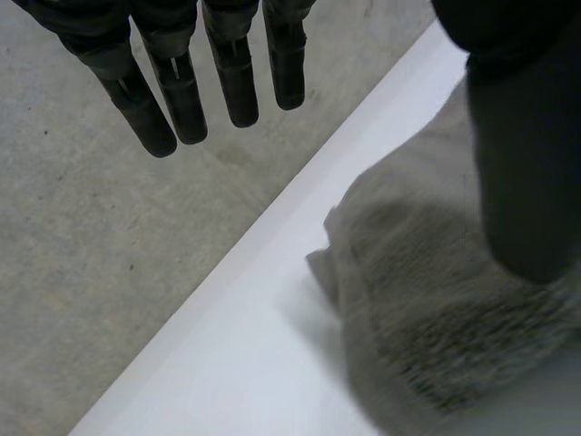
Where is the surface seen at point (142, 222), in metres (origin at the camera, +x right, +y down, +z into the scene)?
(-0.232, 0.002, 0.555)

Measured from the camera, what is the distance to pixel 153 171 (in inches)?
21.92

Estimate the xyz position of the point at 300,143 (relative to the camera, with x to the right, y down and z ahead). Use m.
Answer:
(0.015, -0.137, 0.634)

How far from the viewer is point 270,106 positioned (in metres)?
0.613

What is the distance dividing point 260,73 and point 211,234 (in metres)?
0.287

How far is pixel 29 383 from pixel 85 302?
0.135 meters

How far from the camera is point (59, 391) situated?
0.526 m

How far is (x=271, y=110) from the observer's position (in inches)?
24.20

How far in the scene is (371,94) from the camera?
2.155ft

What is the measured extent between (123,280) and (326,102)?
45.8cm

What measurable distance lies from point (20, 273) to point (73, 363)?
0.153 metres

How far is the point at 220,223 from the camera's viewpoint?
59.4cm

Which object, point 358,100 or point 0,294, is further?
point 358,100

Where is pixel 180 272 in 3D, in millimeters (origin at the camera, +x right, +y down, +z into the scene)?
(-180, 82, 576)

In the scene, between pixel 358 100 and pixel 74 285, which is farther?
pixel 358 100

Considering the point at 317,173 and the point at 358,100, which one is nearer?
the point at 317,173

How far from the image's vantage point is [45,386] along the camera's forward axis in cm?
52.0

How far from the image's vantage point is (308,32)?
0.630 m

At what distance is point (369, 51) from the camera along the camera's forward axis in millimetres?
672

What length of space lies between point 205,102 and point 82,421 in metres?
0.524

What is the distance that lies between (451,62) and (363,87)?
195 millimetres
